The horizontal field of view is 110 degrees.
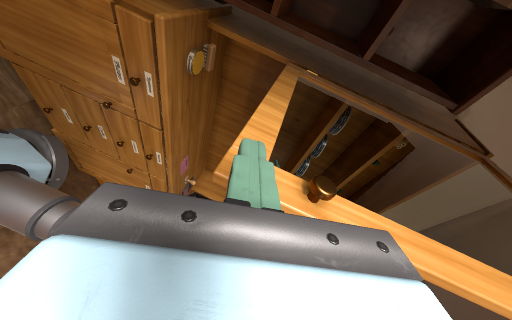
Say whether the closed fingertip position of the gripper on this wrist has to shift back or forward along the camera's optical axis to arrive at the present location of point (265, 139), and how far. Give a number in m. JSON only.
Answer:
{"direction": "forward", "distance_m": 0.098}

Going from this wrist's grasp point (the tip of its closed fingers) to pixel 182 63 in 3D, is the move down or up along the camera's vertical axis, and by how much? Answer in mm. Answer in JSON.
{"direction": "up", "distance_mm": 316}

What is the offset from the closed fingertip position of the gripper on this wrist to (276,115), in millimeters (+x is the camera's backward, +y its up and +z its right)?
(-159, 69, 40)

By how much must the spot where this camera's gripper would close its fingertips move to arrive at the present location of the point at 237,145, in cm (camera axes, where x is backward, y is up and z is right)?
(-6.9, 0.9, -1.9)

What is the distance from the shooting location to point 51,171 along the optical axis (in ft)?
2.82

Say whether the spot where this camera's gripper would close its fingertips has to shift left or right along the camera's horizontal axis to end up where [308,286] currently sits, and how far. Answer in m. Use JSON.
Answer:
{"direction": "right", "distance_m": 0.018}

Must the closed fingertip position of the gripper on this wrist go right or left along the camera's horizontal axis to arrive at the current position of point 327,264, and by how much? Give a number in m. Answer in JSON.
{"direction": "right", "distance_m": 0.026}

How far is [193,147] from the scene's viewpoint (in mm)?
1069

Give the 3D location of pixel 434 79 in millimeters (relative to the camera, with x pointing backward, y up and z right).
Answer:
(-713, 319, 708)

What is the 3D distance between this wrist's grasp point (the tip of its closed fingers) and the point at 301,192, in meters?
0.09

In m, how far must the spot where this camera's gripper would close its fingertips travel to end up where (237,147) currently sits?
0.07

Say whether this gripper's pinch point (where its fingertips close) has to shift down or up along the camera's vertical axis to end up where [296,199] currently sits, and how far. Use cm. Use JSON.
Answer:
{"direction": "down", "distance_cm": 5.1}

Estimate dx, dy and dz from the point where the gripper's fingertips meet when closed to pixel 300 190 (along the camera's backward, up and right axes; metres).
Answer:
(-0.050, -0.043, 0.054)

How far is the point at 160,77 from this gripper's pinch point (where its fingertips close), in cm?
56.3

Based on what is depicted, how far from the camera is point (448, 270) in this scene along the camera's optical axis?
19.3 centimetres

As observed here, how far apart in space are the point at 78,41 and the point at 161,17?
14.25 inches

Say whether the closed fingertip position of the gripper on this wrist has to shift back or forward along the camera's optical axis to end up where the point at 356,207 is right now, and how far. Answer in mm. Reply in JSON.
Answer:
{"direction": "forward", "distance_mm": 62}

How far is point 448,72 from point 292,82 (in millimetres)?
656

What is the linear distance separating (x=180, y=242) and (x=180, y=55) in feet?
2.21

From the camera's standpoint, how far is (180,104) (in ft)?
2.33
